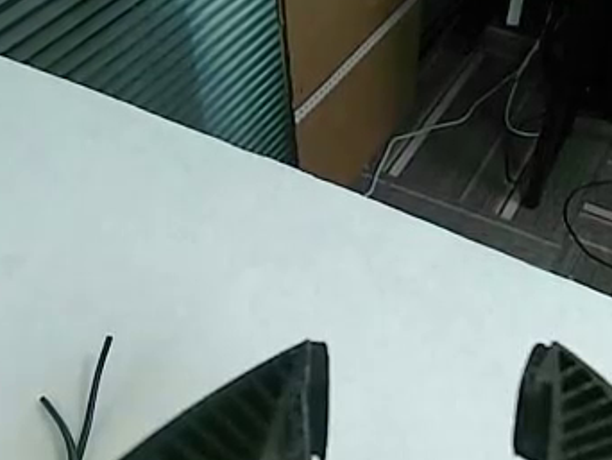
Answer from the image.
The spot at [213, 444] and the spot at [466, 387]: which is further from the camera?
spot at [466, 387]
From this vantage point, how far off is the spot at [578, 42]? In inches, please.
52.4
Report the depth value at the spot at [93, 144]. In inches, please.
22.7
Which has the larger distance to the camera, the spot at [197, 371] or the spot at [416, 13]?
spot at [416, 13]
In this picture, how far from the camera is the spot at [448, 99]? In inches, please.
65.8
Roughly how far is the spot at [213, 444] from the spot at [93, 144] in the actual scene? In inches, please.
19.6
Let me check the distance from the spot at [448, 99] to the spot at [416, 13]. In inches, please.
8.4
